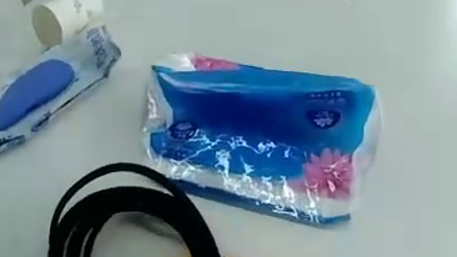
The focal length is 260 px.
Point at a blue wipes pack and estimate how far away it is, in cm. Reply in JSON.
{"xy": [276, 141], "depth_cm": 15.1}
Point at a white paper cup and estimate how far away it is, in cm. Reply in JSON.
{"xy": [58, 19], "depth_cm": 23.9}
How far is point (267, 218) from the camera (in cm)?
13.7
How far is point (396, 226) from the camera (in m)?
0.12
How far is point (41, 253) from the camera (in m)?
0.14
